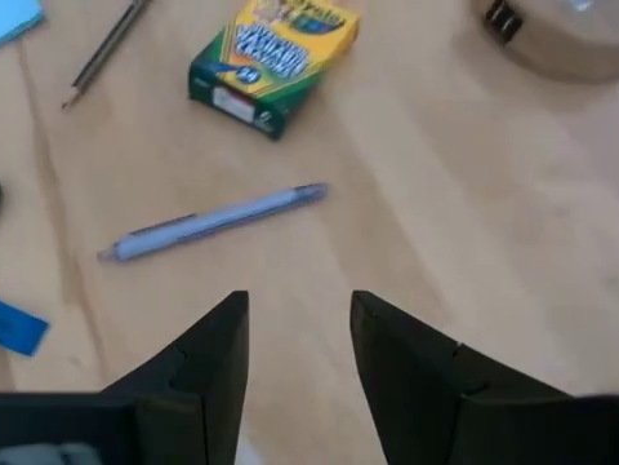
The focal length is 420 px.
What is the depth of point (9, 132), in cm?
27.5
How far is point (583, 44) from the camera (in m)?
0.272
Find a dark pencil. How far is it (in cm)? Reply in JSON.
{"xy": [83, 82], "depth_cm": 28.9}
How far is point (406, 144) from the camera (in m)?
0.276
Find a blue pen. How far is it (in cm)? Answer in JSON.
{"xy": [195, 226], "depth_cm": 24.4}
